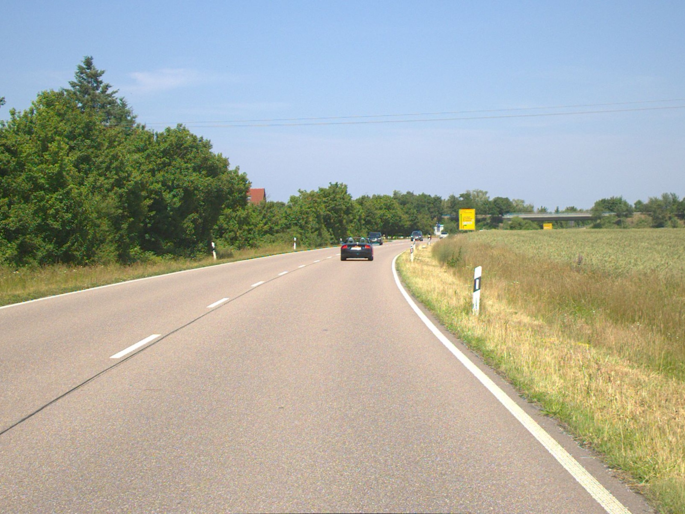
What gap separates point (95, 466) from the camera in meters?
9.42

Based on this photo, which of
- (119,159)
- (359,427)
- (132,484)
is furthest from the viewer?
(119,159)

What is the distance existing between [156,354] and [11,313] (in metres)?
9.00

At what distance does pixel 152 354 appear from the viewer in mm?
18072

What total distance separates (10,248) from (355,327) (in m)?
24.4

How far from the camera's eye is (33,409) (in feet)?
40.4

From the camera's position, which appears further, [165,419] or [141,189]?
[141,189]

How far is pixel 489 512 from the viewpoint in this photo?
8118 mm

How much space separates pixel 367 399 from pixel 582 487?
4.72m

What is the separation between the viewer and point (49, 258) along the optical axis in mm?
52082

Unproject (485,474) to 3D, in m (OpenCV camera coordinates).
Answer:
(0.90, 1.36, 9.26)

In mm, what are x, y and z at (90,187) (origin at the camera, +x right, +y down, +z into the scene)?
(-9749, -2665, 56837)

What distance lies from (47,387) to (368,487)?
6.12m

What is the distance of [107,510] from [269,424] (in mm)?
3718

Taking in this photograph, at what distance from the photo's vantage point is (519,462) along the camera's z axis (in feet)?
32.2

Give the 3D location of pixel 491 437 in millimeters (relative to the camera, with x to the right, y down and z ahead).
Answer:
(1113, 1340, 10948)

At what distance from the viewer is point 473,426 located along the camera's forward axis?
1158cm

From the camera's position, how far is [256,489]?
867 centimetres

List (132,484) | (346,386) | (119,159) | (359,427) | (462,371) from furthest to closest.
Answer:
1. (119,159)
2. (462,371)
3. (346,386)
4. (359,427)
5. (132,484)

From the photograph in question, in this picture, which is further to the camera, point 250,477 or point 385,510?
point 250,477

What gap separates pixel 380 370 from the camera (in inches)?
638

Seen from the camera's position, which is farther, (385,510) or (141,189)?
(141,189)

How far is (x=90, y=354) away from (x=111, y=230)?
4242 cm
